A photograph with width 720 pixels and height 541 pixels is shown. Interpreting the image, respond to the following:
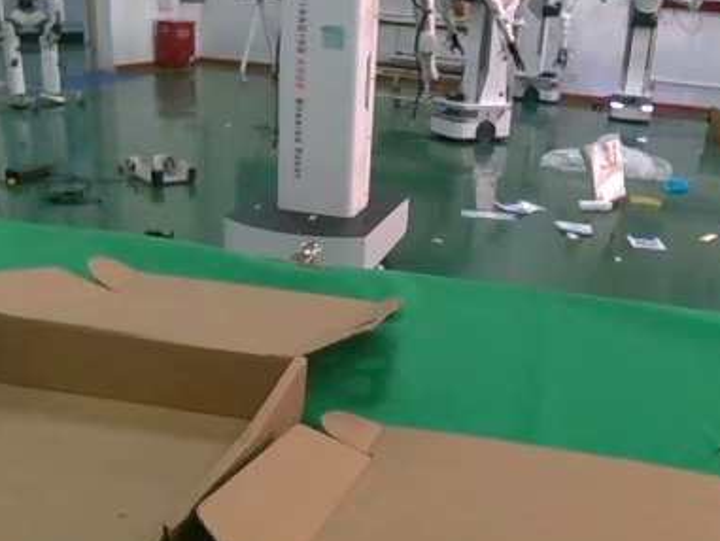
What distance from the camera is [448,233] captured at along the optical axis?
3.52 m

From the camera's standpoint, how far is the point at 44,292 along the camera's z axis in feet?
2.08

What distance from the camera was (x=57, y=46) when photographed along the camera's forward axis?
597.6cm

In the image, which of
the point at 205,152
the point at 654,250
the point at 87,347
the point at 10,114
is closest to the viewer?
the point at 87,347

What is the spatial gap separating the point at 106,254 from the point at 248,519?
53.2 centimetres

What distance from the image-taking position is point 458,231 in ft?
11.67

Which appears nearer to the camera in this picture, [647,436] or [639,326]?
[647,436]

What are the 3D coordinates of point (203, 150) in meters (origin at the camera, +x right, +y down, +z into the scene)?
(-0.991, -0.771, 4.904)

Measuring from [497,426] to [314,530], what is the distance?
200mm

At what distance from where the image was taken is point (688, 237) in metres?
3.64

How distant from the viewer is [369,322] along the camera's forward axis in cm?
60.2

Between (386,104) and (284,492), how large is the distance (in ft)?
19.02

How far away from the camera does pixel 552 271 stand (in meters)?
3.12

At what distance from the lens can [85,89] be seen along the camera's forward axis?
6.62 m

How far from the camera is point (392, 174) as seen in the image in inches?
176.80

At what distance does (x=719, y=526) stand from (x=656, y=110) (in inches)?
261.94

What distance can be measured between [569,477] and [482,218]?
3.39 m

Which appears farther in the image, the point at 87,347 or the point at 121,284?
the point at 121,284

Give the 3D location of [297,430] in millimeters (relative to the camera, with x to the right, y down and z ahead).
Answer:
(-35, 93, 441)

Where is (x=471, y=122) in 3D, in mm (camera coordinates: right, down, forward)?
(859, -1134, 5607)

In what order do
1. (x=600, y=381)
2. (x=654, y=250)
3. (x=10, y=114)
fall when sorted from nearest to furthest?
(x=600, y=381) < (x=654, y=250) < (x=10, y=114)

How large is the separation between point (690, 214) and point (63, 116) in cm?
440.1

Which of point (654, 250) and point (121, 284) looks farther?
point (654, 250)
